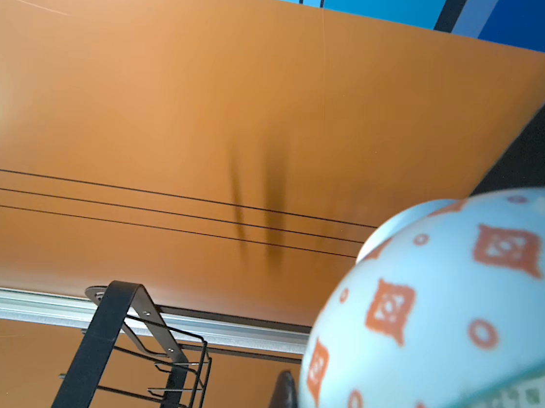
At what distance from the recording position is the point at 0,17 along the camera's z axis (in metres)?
0.220

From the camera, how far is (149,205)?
373 mm

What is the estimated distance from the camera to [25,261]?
0.566 meters

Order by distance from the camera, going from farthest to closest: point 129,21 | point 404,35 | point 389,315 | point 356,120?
point 356,120, point 129,21, point 404,35, point 389,315

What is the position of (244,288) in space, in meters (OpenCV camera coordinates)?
(-0.043, 0.128, 0.542)

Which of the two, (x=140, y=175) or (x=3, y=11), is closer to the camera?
(x=3, y=11)

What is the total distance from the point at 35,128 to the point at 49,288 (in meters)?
0.467

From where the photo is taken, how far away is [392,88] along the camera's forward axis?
8.23 inches

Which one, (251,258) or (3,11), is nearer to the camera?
(3,11)

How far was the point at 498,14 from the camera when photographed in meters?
0.162

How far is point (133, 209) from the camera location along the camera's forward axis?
0.385m

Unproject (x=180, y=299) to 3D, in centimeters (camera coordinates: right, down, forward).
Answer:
(-16.5, 16.5, 62.9)

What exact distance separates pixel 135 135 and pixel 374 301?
0.881 feet

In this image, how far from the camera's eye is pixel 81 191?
370mm

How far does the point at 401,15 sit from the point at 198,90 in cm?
14.0

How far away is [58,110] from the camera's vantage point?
278mm

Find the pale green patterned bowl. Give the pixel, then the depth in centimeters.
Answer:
(508, 322), 4.6 centimeters

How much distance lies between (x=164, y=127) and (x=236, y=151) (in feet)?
0.194
